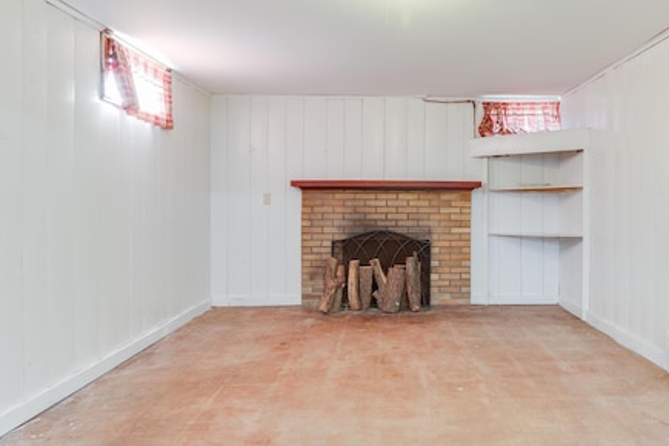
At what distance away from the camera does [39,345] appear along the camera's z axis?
2.88m

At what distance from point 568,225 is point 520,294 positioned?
973 millimetres

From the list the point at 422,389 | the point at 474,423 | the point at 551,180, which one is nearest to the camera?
the point at 474,423

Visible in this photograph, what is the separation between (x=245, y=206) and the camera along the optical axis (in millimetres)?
5439

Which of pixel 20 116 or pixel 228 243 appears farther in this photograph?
pixel 228 243

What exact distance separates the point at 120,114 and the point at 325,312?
2.69 m

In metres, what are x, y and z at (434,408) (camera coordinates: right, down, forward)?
(0.59, 1.06, 2.70)

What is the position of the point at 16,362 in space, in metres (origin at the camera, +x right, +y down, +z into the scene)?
(-1.62, 0.71, 2.73)

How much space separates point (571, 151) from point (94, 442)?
4448 millimetres

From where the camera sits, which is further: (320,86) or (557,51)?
(320,86)

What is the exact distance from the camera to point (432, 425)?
250 cm

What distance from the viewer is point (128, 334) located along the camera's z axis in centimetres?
382

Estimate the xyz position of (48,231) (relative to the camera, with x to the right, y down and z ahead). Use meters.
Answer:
(-1.62, 0.04, 2.94)

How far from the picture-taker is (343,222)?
526 cm

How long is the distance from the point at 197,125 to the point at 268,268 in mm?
1726

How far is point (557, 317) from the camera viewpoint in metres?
4.57

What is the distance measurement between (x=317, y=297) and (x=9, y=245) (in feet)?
10.3

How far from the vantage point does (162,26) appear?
326 centimetres

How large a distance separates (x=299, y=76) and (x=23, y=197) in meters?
2.45

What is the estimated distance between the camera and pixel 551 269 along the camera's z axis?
5.15m

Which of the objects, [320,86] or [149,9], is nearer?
[149,9]

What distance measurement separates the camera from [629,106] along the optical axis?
3.43 m

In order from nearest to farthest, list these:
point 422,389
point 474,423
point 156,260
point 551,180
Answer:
point 474,423 < point 422,389 < point 156,260 < point 551,180
